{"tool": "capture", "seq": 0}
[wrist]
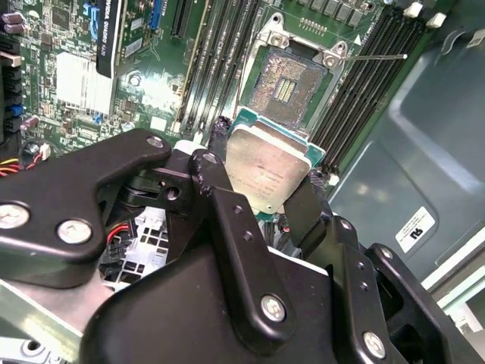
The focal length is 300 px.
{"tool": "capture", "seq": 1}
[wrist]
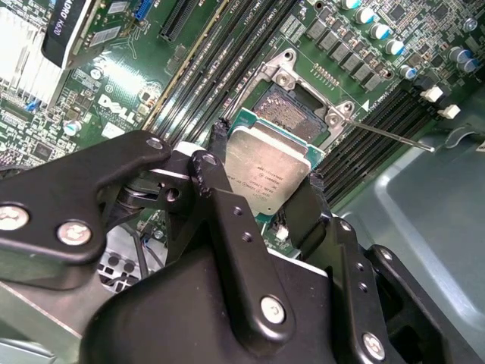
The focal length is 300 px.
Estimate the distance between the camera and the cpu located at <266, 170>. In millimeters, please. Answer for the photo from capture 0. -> Approximately 143 millimetres.
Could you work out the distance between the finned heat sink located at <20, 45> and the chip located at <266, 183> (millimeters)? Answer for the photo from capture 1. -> Approximately 167 millimetres.
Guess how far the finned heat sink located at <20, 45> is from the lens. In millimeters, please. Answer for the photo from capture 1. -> Approximately 176 millimetres.
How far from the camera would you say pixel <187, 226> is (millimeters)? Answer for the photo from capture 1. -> Approximately 103 millimetres.
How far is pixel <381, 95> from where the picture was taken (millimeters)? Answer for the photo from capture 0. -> Approximately 255 millimetres.
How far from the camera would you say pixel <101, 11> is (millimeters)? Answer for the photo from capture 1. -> Approximately 119 millimetres.
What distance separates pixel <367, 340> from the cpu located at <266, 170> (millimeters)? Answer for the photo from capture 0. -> Approximately 88 millimetres.
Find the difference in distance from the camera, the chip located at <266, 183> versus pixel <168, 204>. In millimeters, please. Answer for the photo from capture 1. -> Approximately 49 millimetres.
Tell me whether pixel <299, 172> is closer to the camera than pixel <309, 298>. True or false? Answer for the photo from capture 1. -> False.
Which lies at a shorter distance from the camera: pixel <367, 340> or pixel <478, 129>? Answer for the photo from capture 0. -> Pixel <367, 340>.
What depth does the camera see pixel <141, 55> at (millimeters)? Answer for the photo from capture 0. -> Approximately 240 millimetres.
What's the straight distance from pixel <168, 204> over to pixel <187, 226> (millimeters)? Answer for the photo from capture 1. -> Approximately 13 millimetres.
